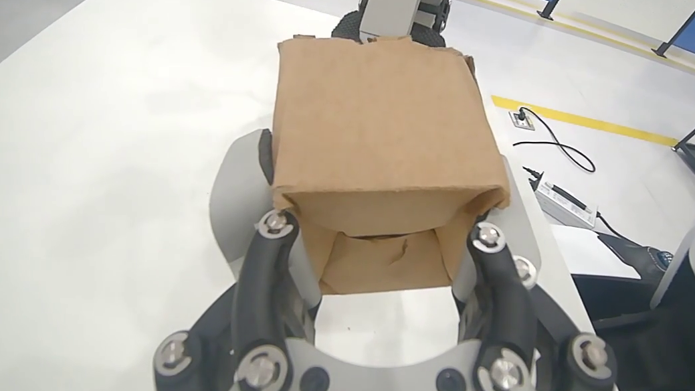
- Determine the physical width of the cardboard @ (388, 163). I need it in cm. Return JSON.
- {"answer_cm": 7.0}
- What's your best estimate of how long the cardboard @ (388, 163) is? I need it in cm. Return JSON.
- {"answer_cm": 10.3}
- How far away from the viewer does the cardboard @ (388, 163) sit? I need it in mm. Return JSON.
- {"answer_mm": 98}
